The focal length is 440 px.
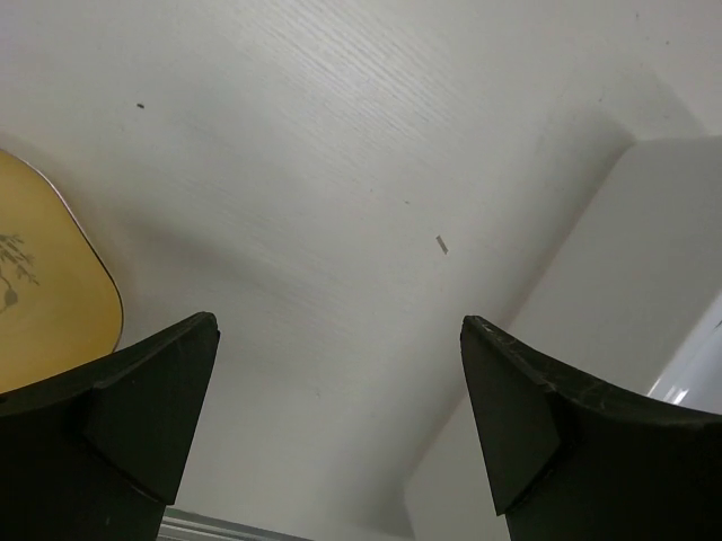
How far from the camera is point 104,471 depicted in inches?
3.36

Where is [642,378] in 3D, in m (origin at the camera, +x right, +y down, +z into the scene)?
(0.155, 0.055, 0.235)

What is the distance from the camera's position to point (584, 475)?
0.226ft

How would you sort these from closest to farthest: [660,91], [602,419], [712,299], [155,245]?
[602,419]
[712,299]
[155,245]
[660,91]

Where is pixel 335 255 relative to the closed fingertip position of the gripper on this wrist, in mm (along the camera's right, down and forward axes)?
(-6, -30, 162)

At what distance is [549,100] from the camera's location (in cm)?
31.8

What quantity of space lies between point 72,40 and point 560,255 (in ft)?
1.156

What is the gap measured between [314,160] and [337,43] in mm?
71

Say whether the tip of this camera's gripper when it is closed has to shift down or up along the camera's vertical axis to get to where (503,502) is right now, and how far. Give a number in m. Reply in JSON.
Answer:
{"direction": "down", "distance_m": 0.039}

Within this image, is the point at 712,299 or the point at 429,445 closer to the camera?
the point at 712,299

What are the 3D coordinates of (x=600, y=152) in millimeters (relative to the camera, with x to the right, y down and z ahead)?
(194, -96, 343)

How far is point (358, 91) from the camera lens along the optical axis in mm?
280

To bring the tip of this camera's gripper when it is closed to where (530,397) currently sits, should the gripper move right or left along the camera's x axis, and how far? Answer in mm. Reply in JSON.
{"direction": "right", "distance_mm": 42}

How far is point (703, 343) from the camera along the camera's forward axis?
226 millimetres

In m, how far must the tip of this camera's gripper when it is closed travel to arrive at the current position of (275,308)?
0.170

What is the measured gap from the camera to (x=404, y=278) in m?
0.333

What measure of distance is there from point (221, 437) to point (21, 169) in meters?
0.221

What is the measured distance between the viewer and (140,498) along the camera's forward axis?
100 mm

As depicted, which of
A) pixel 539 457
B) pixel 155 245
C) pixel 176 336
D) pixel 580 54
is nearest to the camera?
pixel 539 457

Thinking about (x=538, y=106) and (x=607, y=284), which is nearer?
(x=607, y=284)

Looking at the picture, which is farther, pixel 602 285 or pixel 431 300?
pixel 431 300

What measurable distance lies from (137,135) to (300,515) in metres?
0.326

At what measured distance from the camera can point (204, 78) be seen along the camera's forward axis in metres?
0.254

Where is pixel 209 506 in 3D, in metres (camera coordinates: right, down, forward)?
(-0.115, 0.186, 0.352)

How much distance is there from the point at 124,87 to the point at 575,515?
278 mm

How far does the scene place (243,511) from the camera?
36.2 centimetres

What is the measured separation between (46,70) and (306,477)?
1.095ft
